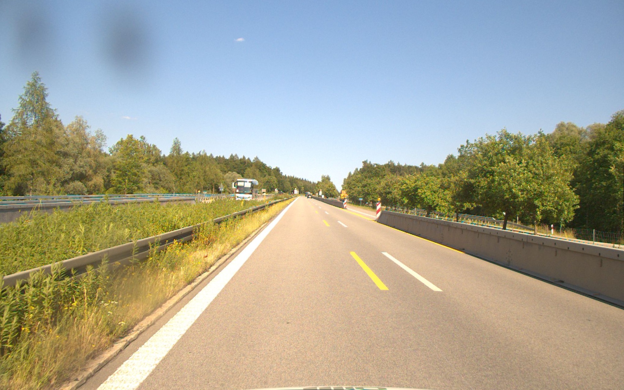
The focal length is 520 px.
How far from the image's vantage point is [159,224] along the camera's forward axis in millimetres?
9826

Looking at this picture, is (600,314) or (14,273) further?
(600,314)

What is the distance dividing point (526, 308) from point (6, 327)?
251 inches

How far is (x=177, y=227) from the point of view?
420 inches

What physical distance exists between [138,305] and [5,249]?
1.53 m

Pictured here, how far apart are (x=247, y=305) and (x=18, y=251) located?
299 cm

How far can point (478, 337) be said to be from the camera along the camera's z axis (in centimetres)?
591

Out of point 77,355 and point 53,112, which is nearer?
point 77,355

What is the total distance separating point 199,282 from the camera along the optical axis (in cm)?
893

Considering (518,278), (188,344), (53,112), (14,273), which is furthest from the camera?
(53,112)

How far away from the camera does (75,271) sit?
5.56 meters

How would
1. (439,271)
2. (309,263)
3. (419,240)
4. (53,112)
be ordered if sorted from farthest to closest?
(53,112)
(419,240)
(309,263)
(439,271)

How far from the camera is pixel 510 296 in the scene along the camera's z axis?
27.3ft

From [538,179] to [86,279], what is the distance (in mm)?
25287

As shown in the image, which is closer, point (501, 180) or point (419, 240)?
point (419, 240)

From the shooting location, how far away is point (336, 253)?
14308mm

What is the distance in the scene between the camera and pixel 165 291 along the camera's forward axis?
7.31 m

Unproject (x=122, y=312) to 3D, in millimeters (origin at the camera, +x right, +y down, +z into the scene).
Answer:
(-2040, 1208, 5501)

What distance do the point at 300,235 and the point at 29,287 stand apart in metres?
15.9

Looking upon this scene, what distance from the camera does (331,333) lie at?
19.8ft

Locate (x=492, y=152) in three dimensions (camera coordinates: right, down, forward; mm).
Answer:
(10296, -2209, 30871)

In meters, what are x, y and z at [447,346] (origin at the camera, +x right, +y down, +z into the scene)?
(1.36, 1.54, 5.50)

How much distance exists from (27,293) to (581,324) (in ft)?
20.0
